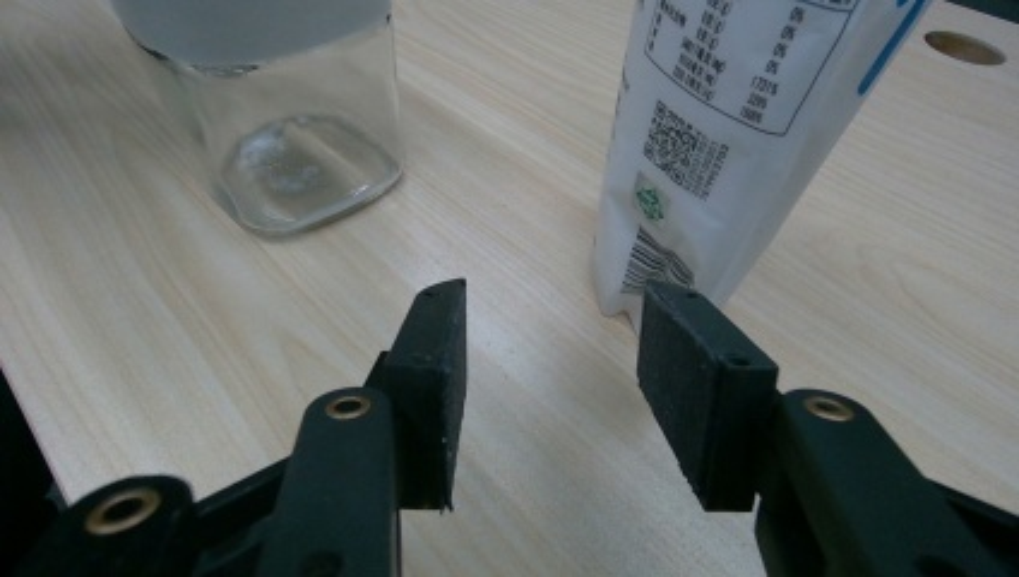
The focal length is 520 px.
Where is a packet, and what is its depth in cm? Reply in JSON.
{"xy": [751, 73], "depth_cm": 9.4}
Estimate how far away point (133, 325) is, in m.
0.164
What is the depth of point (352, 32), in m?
0.155
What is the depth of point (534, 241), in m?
0.201
